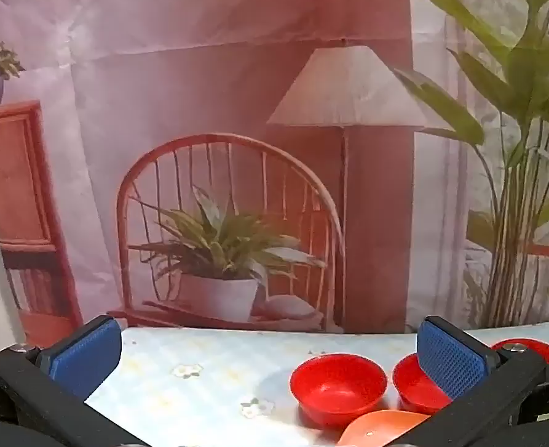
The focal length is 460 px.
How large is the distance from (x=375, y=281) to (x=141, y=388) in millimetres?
410

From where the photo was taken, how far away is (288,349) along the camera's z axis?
27.10 inches

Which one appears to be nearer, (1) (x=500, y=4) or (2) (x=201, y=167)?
(1) (x=500, y=4)

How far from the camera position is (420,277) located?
737 mm

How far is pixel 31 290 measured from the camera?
905 millimetres

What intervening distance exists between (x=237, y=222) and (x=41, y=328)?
56.3cm

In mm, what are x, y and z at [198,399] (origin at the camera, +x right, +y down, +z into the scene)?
(-102, 237, 583)

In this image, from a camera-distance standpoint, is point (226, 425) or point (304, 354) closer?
point (226, 425)

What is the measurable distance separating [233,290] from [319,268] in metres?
0.159

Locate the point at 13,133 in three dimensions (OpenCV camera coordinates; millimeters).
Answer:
(-505, -170, 774)

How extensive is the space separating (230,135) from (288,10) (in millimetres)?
213

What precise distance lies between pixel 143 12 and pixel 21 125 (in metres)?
0.329

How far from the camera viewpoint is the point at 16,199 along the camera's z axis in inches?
32.58

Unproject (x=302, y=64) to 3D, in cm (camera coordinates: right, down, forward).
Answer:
(4.2, -23.4, 65.0)

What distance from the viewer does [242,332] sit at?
0.746 metres

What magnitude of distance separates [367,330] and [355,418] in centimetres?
31.3

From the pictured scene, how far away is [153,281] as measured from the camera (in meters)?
0.836

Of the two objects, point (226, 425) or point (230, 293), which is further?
point (230, 293)

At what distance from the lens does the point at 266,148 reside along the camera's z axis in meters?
0.706

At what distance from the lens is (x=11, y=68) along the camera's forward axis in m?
0.726

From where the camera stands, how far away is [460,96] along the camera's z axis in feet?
2.044
